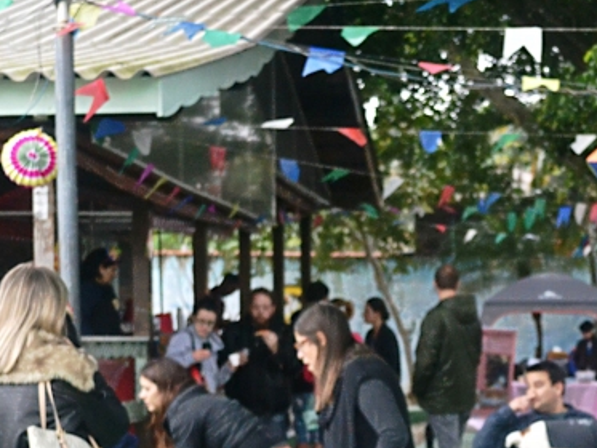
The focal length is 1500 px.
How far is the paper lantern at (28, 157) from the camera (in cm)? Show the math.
Edges: (33, 128), (33, 188)
Real size ≈ 31.2 cm
Size in the image = 188 - 128 = 60 px
Depth = focal length * real size / size in the image = 1500 * 31.2 / 60 = 780.0 cm
